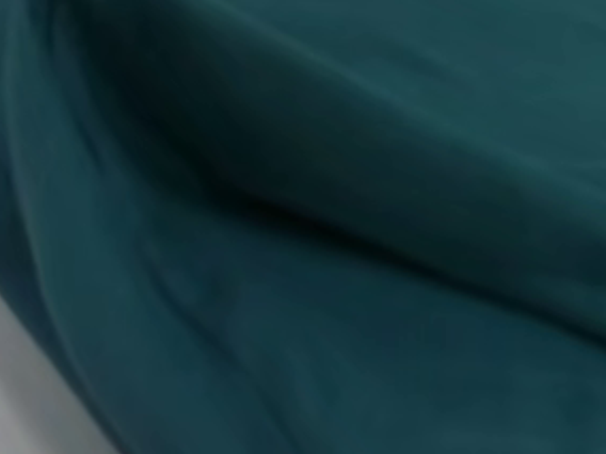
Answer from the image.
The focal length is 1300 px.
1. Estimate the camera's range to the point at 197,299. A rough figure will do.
That's 29 centimeters.
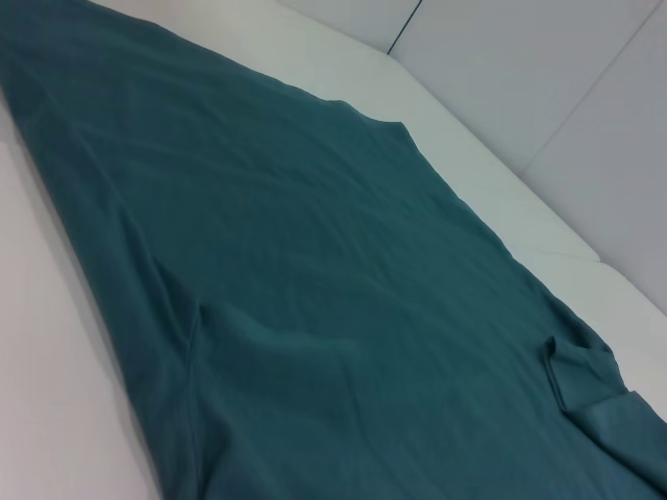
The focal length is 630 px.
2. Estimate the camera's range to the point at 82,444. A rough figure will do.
That's 25 centimeters.
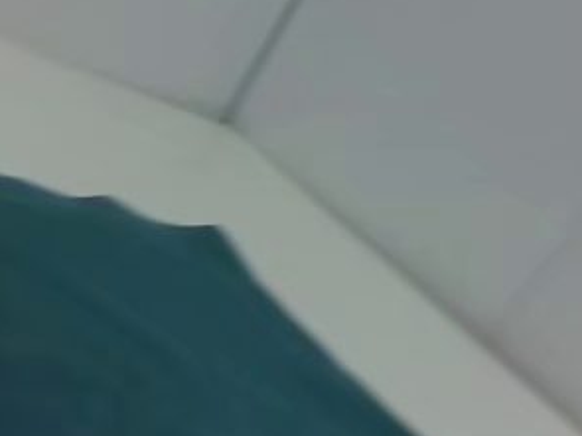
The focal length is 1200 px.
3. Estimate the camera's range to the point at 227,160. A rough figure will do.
That's 113 centimeters.
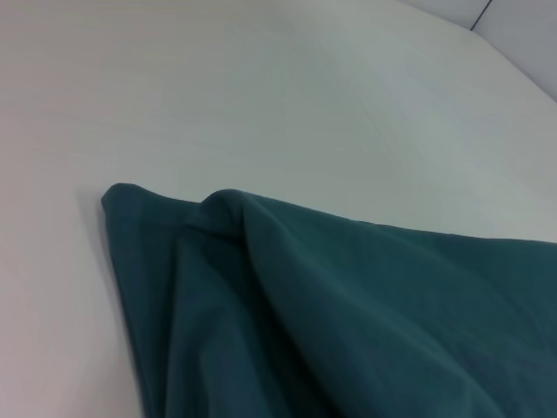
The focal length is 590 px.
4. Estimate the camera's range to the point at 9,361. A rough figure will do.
That's 21 centimeters.
